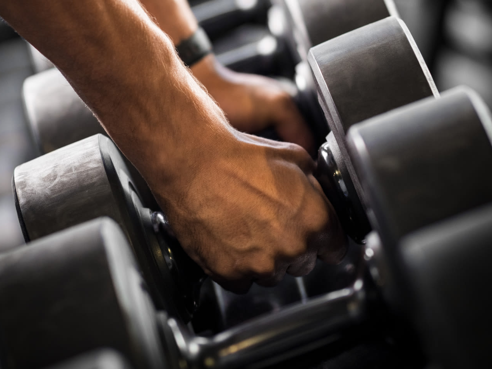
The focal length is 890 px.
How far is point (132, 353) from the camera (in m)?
0.54
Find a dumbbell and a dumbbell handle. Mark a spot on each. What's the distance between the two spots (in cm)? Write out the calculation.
Dumbbell: pixel (134, 207), depth ~ 67.1 cm
Dumbbell handle: pixel (273, 335), depth ~ 61.7 cm
Offset across the image ~ 13.0 cm
Depth offset = 67.1 - 61.7 = 5.4 cm
Distance = sqrt(offset across the image**2 + depth offset**2) = sqrt(13.0**2 + 5.4**2) = 14.1 cm
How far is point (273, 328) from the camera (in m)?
0.62
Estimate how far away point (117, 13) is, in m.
0.63
